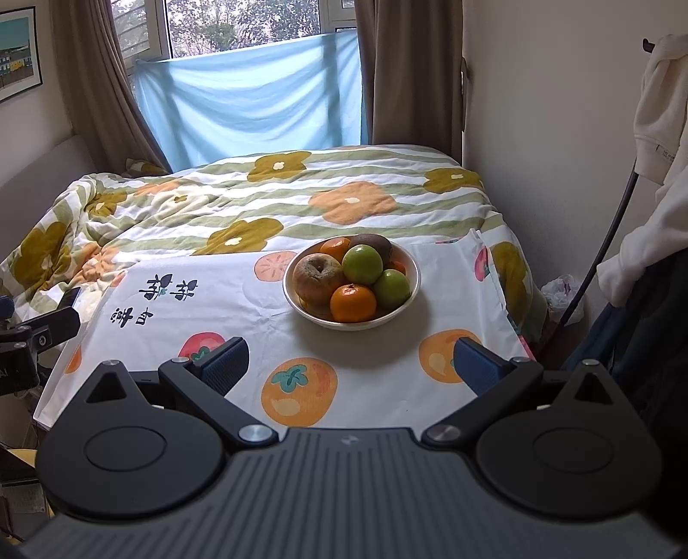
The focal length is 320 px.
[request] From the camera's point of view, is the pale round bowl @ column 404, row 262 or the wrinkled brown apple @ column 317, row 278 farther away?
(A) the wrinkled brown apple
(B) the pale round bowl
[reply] B
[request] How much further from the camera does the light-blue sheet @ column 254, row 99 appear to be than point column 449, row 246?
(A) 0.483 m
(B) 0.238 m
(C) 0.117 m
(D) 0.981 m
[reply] D
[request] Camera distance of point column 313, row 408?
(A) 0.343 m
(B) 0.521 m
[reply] A
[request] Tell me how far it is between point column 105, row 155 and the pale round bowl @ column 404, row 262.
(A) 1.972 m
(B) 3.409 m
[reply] A
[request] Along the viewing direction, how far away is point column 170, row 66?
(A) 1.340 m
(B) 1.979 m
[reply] A
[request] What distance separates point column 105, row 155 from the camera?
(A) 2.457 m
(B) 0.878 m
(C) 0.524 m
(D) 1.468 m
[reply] D
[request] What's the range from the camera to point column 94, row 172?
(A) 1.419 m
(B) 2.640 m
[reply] A
